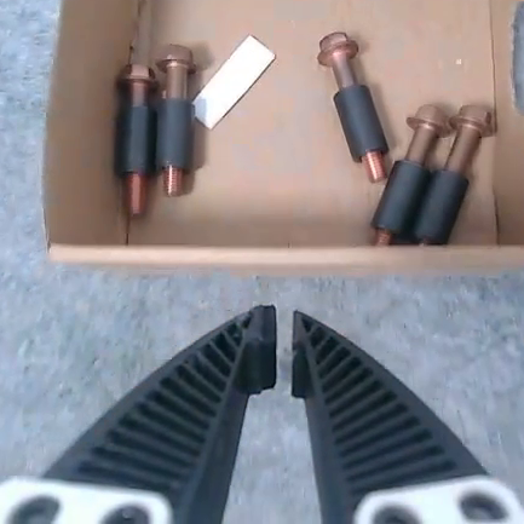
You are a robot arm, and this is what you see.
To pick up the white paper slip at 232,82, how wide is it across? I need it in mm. 19 millimeters
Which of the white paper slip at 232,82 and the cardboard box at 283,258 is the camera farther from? the white paper slip
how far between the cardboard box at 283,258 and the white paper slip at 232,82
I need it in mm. 126 millimeters
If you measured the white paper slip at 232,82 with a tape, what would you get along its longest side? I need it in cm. 5.2 centimeters
